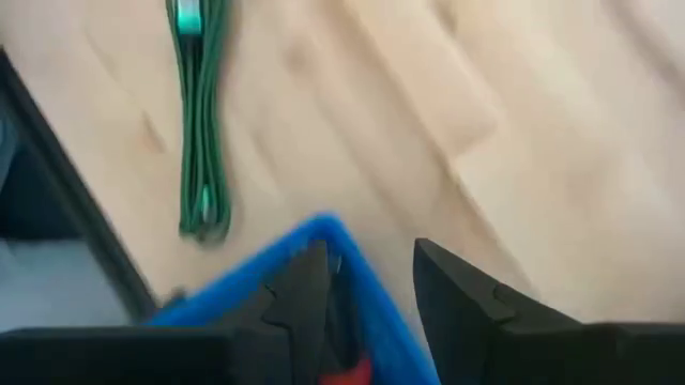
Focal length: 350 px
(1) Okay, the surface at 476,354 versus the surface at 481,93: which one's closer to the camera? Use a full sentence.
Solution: Out of the surface at 476,354 and the surface at 481,93, closest to the camera is the surface at 476,354.
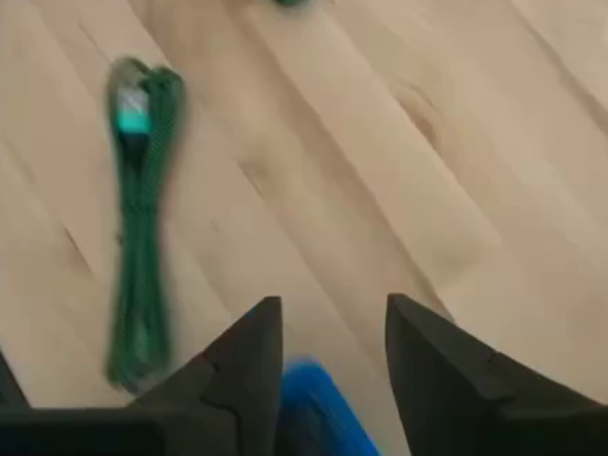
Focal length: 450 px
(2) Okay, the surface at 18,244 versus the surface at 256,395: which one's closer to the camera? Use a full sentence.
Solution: Out of the surface at 18,244 and the surface at 256,395, closest to the camera is the surface at 256,395.
